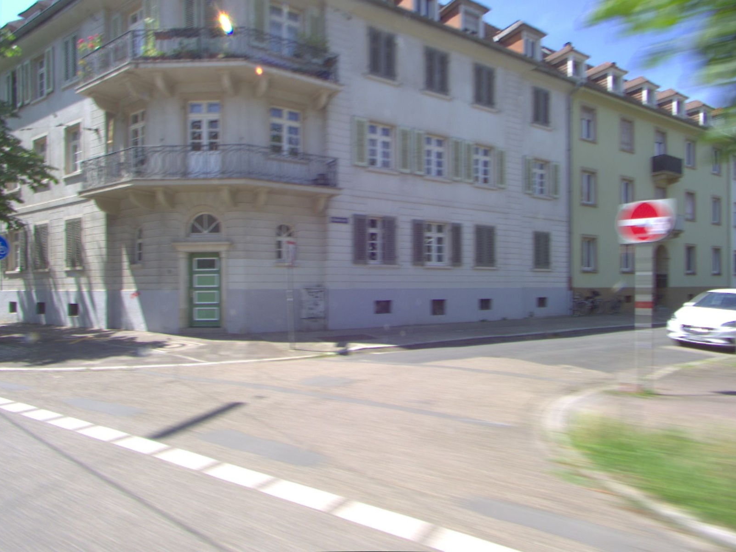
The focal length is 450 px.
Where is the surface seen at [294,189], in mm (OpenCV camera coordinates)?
(-2243, -2527, 13844)

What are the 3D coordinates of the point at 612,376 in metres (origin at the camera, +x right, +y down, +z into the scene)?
(4.50, 1.77, 8.25)

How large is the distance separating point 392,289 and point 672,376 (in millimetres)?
9817

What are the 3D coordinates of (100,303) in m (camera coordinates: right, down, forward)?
(-9.24, 0.93, 15.70)

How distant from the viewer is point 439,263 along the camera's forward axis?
709 inches

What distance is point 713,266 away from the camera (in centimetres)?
2996

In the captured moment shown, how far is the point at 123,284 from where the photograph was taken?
15461 mm

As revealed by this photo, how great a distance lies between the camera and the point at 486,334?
1512 cm

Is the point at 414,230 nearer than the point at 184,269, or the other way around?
the point at 184,269

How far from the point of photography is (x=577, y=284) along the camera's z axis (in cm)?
2255

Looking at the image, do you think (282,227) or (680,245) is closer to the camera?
(282,227)

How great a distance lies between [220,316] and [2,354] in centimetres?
539

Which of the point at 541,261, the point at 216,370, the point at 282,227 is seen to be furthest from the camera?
the point at 541,261

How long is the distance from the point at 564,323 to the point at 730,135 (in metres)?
16.5

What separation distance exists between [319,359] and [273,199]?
6033 mm

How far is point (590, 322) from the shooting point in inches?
769

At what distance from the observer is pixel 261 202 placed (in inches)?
544

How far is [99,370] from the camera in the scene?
936cm

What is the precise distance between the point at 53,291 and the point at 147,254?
19.4ft

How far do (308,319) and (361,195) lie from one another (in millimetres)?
4628

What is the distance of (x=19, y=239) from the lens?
20138 millimetres

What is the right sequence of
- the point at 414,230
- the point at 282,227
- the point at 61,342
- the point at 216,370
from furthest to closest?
the point at 414,230 → the point at 282,227 → the point at 61,342 → the point at 216,370

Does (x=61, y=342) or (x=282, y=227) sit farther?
(x=282, y=227)
